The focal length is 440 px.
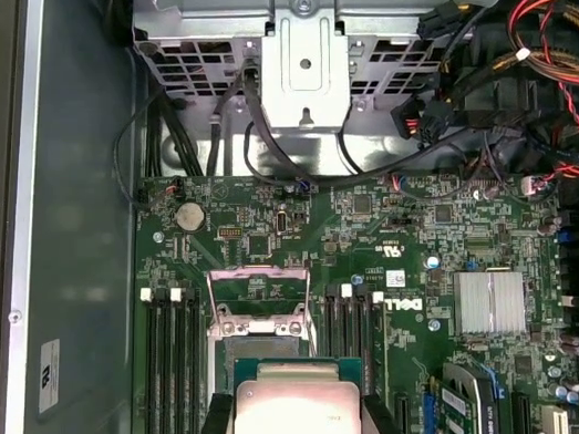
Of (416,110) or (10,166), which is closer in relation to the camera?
(10,166)

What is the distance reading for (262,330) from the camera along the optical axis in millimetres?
300

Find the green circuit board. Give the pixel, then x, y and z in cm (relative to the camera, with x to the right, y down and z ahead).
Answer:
[416, 244], at (9.1, 1.9, 31.5)

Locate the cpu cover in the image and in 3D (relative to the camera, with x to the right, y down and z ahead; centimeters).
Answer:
[258,275], at (-2.2, 4.1, 31.0)

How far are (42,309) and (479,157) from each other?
0.941ft

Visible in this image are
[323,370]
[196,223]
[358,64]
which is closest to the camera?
[323,370]

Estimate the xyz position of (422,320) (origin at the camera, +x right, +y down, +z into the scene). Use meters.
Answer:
(0.093, 0.073, 0.309)

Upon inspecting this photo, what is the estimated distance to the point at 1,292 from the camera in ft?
0.52

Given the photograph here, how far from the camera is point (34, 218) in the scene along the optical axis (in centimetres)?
16.6

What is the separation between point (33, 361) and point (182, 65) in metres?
0.19

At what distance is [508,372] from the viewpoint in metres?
0.31

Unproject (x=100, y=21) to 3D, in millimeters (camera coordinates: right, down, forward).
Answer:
(-111, -114, 252)

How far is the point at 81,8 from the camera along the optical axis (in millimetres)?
220

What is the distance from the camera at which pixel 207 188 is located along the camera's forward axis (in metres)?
0.32

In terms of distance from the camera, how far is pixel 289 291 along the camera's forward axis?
0.31 m

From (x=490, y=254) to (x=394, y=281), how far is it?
7.2 centimetres

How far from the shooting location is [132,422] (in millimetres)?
296

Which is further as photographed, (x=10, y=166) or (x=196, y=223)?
(x=196, y=223)

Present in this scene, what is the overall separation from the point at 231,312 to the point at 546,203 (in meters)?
0.24
